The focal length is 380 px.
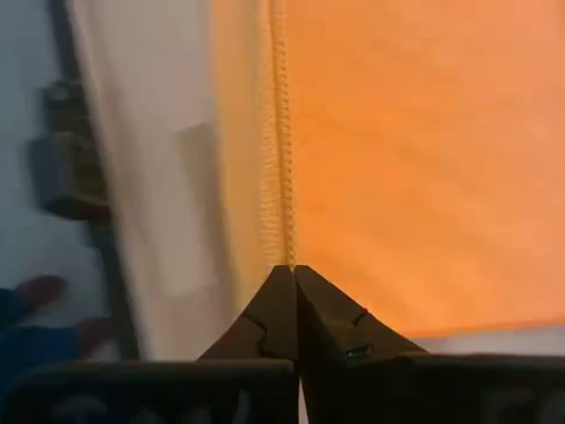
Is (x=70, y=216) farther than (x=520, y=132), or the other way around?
(x=520, y=132)

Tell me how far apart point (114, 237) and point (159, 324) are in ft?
0.222

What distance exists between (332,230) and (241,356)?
19.7 cm

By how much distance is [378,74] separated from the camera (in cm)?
27.1

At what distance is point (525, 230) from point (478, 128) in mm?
71

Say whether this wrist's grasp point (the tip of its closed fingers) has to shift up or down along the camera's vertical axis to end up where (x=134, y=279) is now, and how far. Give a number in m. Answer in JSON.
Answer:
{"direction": "down", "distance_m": 0.027}

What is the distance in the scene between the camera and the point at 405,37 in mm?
276

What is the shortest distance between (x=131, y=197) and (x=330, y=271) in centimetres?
14.6

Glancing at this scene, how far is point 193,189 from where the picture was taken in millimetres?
260

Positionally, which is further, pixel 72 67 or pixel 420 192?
pixel 72 67

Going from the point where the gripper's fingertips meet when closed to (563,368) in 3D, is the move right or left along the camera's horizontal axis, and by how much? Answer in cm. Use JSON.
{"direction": "right", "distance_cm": 2.5}

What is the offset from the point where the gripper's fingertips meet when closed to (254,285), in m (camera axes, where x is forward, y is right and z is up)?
(0.135, -0.020, -0.028)

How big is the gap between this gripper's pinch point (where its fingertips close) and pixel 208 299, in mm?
149

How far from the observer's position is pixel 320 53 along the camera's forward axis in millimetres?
277

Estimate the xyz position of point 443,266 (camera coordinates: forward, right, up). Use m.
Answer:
(0.243, 0.099, -0.034)

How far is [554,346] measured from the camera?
0.758 feet

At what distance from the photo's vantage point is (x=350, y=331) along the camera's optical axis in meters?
0.068

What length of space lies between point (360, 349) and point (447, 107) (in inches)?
9.54

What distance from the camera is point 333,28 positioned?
280 mm

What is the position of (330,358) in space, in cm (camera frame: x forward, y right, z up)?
(6.8, 0.8, -2.6)

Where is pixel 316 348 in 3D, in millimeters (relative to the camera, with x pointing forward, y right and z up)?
(77, 7, -27)

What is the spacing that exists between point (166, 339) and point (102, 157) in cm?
13.4

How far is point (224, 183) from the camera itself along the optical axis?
0.259 meters

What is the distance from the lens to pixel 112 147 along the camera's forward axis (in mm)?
270
